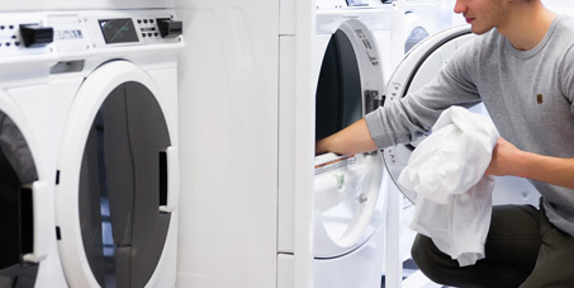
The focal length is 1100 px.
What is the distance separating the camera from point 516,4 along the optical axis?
2.64 m

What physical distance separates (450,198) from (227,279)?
0.63m

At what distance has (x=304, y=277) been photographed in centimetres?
278

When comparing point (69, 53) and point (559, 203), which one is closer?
point (69, 53)

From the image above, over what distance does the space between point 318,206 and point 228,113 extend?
351 millimetres

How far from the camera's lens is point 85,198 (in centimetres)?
231

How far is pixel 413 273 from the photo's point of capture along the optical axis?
3765mm

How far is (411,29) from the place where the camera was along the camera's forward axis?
3650 mm

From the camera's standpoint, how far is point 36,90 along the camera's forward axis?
6.98 ft

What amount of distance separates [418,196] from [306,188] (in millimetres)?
289

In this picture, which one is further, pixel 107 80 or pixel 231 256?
pixel 231 256

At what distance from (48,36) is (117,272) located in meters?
0.61

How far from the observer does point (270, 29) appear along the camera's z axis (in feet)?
9.04

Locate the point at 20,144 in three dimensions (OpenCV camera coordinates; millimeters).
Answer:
(-496, 0, 2045)

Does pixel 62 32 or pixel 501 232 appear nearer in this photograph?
pixel 62 32

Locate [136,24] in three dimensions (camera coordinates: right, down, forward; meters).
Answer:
(-0.35, -0.28, 2.54)

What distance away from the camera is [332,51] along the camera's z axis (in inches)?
127

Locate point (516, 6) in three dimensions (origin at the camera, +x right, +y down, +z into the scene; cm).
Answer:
(55, -33, 264)

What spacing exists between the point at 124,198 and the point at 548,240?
1.06 m

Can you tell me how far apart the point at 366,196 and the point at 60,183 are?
1.25 m

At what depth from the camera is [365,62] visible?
3.25 m
